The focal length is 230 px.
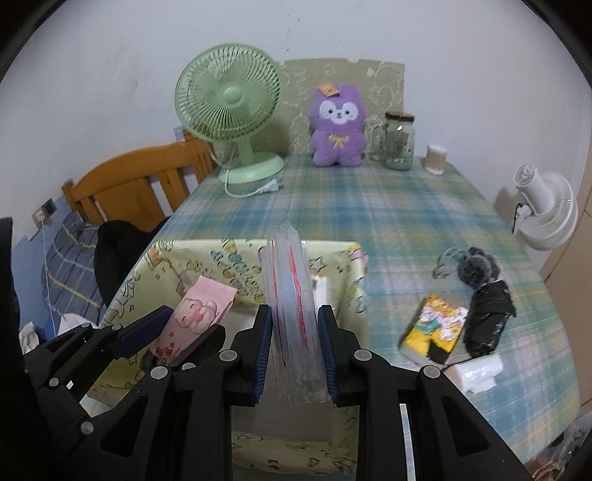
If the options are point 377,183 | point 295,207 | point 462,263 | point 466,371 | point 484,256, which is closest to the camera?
point 466,371

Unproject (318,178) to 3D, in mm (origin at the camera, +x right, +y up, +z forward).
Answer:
(54, 166, 477)

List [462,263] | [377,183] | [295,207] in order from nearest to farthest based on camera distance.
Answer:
1. [462,263]
2. [295,207]
3. [377,183]

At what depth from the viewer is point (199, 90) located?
0.316 metres

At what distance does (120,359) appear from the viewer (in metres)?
0.132

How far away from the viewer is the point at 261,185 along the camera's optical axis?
18.90 inches

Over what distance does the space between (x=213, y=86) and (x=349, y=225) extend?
356 mm

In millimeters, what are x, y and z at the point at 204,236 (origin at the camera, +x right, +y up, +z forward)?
(-152, 32, 367)

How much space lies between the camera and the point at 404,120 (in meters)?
0.402

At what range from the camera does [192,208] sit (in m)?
0.445

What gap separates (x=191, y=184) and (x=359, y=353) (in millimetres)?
775

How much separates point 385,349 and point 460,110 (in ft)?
2.237

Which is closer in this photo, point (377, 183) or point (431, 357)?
point (431, 357)

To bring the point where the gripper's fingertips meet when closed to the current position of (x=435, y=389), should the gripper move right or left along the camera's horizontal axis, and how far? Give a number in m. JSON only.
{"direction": "right", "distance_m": 0.046}

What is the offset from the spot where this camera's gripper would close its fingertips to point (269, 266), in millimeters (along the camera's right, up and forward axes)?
(-16, 30, 3)

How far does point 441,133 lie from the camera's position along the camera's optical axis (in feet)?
1.612

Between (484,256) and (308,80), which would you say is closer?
(484,256)

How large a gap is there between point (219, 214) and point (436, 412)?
0.431 m

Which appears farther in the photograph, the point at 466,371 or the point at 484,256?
the point at 484,256

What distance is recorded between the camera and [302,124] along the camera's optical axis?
551 millimetres

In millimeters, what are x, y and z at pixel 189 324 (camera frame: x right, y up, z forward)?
(-71, -48, 140)

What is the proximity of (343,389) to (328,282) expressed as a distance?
0.109 metres

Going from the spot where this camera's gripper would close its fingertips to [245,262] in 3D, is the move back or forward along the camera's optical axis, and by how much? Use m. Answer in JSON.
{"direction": "forward", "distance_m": 0.064}

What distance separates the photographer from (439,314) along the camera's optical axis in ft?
0.614

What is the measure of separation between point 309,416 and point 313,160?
528mm

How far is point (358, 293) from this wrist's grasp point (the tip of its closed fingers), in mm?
41

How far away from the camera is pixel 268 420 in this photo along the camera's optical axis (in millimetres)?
156
